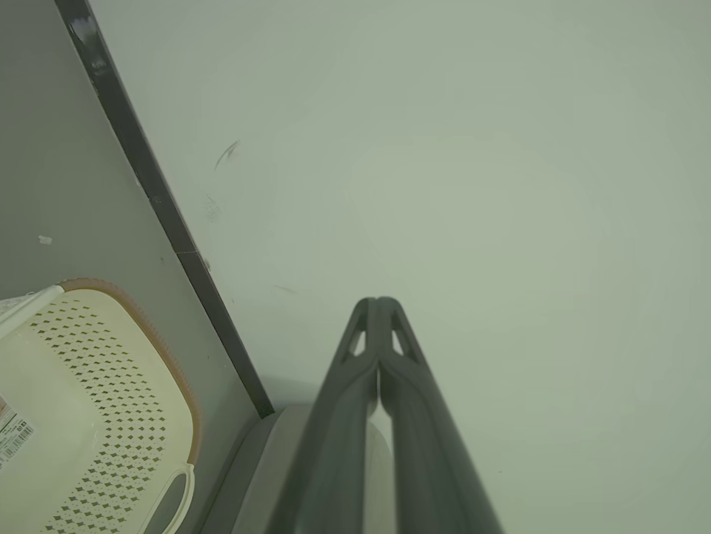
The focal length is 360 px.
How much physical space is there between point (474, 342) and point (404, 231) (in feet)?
0.836

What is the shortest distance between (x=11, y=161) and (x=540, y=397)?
2.905 ft

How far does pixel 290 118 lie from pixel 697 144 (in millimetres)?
536

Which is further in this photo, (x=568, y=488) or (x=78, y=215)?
(x=568, y=488)

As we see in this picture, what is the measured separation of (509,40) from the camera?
398 mm

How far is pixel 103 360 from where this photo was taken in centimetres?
43.8

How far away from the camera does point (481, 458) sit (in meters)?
0.820

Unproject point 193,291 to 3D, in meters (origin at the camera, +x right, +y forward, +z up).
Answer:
(-0.302, 0.697, -0.047)

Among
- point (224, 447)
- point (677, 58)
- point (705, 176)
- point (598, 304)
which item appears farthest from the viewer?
point (224, 447)

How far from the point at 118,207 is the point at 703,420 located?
3.633 ft

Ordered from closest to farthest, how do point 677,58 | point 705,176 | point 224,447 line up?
point 677,58 < point 705,176 < point 224,447

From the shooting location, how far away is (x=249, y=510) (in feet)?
1.974

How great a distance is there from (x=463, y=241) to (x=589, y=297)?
229 millimetres

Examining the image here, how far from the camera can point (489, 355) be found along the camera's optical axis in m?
0.656

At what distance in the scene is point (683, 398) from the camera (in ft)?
2.005

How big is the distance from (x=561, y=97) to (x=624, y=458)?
2.557 ft

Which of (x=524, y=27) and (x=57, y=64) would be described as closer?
(x=524, y=27)

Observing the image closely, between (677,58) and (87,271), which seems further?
(87,271)

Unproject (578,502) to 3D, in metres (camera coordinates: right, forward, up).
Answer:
(0.559, 0.848, -0.595)

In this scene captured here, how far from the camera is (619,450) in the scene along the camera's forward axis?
0.717 m

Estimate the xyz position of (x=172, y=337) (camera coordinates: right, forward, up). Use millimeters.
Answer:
(-313, 640, -122)

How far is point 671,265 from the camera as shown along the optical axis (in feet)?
1.613

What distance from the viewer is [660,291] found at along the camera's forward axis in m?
0.517
